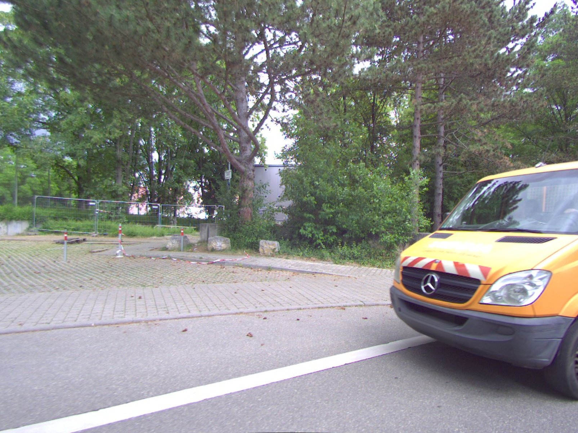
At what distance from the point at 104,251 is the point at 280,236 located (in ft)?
19.9

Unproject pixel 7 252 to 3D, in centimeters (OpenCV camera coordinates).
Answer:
(-905, 111, 1146)

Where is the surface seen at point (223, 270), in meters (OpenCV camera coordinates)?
(-1.73, 1.39, 9.41)

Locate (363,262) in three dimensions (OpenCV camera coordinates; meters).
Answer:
(2.30, 1.36, 11.03)

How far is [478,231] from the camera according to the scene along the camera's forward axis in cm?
420

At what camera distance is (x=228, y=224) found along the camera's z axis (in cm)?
1412

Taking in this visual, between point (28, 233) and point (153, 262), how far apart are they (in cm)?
1319

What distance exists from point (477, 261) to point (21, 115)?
2501 centimetres

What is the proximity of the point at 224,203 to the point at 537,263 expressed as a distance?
41.3 ft

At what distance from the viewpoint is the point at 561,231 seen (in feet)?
11.5

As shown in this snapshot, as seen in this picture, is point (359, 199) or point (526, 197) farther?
point (359, 199)

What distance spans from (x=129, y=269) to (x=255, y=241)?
4.81 m

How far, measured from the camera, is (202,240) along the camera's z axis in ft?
49.5

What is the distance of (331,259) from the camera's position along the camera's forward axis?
11479mm

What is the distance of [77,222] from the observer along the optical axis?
67.8ft

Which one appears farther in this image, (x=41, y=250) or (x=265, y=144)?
(x=265, y=144)

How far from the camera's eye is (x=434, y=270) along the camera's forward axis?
4.09 m

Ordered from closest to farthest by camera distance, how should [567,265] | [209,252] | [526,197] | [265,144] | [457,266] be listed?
1. [567,265]
2. [457,266]
3. [526,197]
4. [209,252]
5. [265,144]

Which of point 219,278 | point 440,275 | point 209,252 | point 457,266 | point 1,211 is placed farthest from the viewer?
point 1,211

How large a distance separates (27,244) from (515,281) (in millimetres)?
16295

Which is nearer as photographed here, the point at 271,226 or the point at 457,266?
the point at 457,266

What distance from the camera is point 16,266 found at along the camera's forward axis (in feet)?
30.9

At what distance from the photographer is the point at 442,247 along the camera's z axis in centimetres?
428
